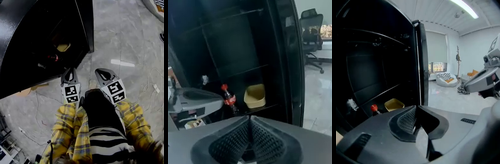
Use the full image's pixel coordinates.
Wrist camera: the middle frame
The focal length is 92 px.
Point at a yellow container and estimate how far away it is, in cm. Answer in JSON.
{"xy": [255, 96], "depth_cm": 51.2}
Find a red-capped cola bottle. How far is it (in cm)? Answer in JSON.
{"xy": [229, 98], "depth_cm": 41.0}
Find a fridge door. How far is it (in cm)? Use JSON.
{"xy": [284, 30], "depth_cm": 22.2}
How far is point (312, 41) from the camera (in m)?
1.420
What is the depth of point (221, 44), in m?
0.492
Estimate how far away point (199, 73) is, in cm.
34.9
